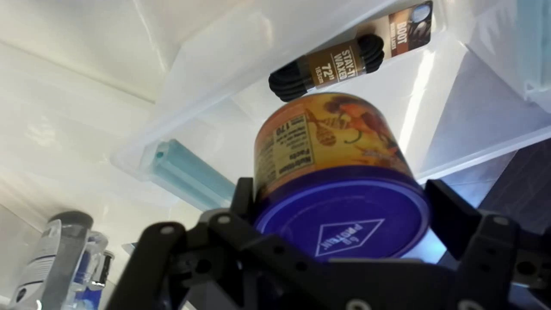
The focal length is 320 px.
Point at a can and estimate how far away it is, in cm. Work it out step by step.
Position in the image: (341, 203)
Edges: (254, 176), (412, 176)
Apparent size = 412 - 254 = 158 px
Physical size ~ 7.1 cm
Distance from the camera = focal length * physical size / apparent size = 320 * 7.1 / 158 = 14.4 cm
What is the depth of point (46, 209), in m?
0.461
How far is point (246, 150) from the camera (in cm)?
38.5
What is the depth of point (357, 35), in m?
0.269
